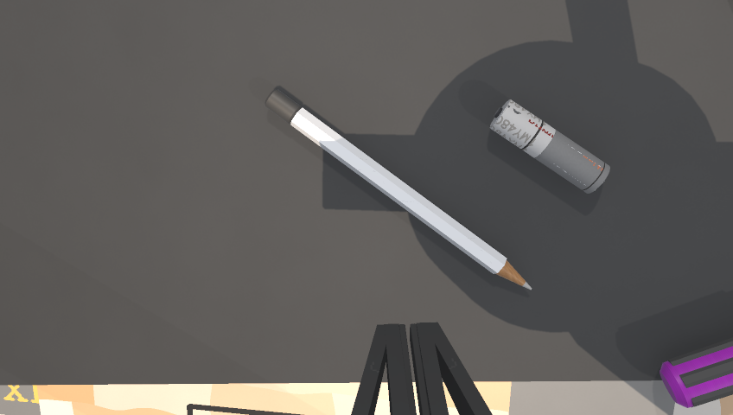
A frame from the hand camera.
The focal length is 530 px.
Q1. If I drew a straight line from the battery seen at (550,147) to the pencil seen at (391,186), how long would it be?
A. 251 mm B. 484 mm C. 67 mm D. 130 mm
A1. C

Q2. Measure the surface at (443,256) to the surface at (589,226), straight line.
A. 65 mm B. 46 mm
A2. A

Q3. Of the battery seen at (550,147) and the surface at (568,391), which sits deeper in the scene?
A. the surface at (568,391) B. the battery seen at (550,147)
A3. A

Q4. What's the camera's distance to the pencil seen at (391,186)?
A. 1145 mm B. 671 mm C. 393 mm D. 230 mm
A4. D

Q5. i need the depth for the surface at (550,32)
A. 216 mm B. 145 mm C. 322 mm D. 98 mm
A5. A

